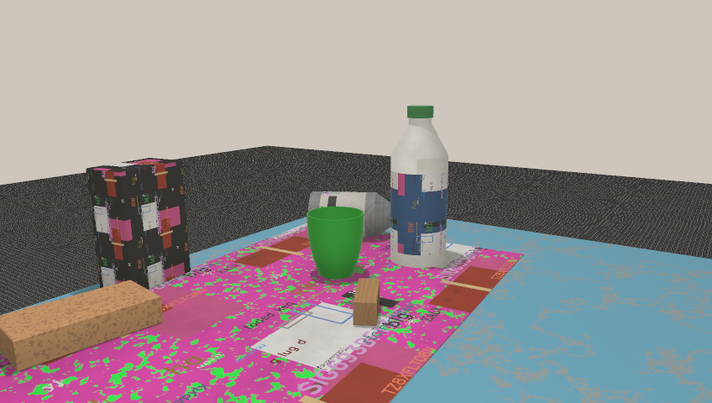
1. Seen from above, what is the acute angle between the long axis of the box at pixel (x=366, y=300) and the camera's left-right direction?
85°
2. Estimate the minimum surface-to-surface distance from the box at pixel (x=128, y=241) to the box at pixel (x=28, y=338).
21 mm
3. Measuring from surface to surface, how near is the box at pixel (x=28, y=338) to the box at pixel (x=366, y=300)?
172 mm
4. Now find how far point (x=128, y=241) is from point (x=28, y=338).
146 mm
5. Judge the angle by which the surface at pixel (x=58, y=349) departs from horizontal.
90°
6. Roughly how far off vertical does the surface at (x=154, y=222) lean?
0°
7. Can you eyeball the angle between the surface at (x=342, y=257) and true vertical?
12°
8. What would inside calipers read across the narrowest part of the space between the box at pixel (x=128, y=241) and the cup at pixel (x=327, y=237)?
136 mm
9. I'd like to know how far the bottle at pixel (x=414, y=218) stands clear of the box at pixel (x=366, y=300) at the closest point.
103 mm
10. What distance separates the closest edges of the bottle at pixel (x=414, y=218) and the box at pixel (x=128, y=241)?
234 mm
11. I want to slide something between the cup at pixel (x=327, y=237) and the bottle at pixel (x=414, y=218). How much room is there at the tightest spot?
44 mm
